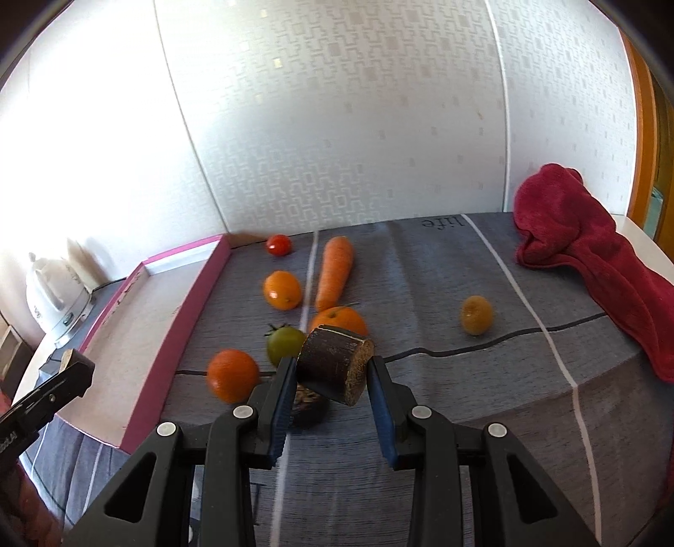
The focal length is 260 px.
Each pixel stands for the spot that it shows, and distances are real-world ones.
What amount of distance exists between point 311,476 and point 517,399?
133 mm

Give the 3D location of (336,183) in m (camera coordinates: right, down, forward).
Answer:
(0.006, -0.132, 0.290)

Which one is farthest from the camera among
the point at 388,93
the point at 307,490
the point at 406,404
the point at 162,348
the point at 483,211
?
the point at 483,211

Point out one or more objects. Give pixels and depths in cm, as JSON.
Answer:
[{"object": "grey-clothed table", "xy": [421, 269], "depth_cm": 23.3}, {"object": "dark brown cylindrical stub", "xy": [334, 363], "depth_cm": 10.8}]

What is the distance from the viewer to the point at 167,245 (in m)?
0.358

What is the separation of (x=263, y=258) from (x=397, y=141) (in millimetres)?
213

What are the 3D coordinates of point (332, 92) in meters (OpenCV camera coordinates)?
(0.001, -0.216, 0.217)

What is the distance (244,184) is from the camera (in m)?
0.295

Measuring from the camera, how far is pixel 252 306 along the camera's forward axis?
0.818ft

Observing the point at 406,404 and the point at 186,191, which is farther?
the point at 186,191

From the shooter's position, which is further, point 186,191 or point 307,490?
point 186,191

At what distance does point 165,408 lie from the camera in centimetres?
17.2

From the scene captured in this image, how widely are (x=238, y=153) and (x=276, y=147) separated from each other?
49 mm

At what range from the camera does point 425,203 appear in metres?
0.298

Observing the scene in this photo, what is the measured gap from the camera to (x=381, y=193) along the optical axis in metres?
0.295

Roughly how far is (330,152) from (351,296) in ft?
0.555

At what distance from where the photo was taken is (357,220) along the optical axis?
323 mm

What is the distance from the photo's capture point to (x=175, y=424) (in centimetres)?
6.7
